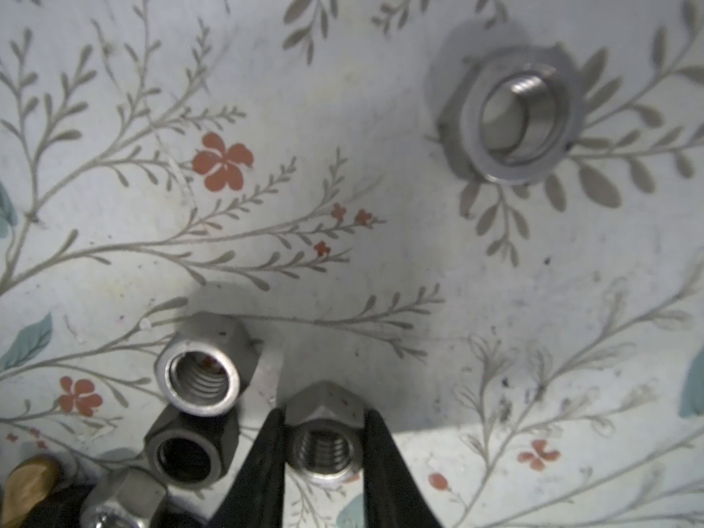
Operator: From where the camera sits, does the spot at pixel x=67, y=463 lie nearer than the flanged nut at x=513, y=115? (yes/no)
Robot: no
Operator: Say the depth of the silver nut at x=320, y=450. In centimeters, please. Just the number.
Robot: 9.2
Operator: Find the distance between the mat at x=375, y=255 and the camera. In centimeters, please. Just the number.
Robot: 8.1
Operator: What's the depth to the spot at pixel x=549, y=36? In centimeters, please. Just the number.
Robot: 6.7
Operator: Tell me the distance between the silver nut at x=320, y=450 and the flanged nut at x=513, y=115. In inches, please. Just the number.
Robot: 4.0
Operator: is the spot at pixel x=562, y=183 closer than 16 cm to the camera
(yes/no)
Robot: yes
